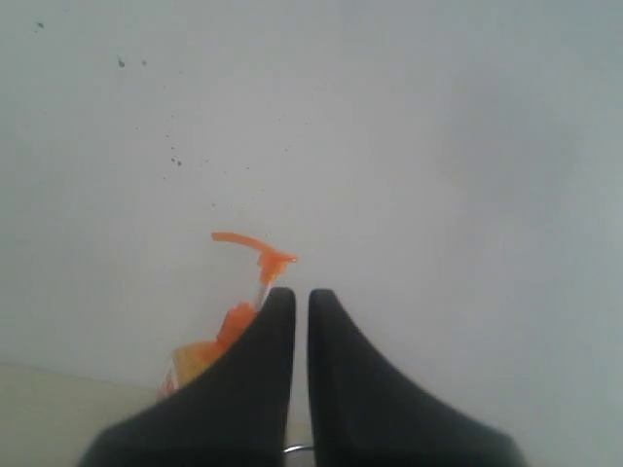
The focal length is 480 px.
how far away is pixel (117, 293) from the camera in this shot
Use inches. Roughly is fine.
That's 25 inches.
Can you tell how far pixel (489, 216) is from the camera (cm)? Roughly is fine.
Roughly 78 centimetres from the viewpoint.
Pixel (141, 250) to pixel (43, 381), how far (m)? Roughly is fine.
0.20 metres
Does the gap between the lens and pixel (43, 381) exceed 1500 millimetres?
No
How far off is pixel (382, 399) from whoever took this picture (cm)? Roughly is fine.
I'd estimate 7 centimetres.
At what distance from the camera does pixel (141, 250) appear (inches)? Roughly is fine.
Close to 25 inches.
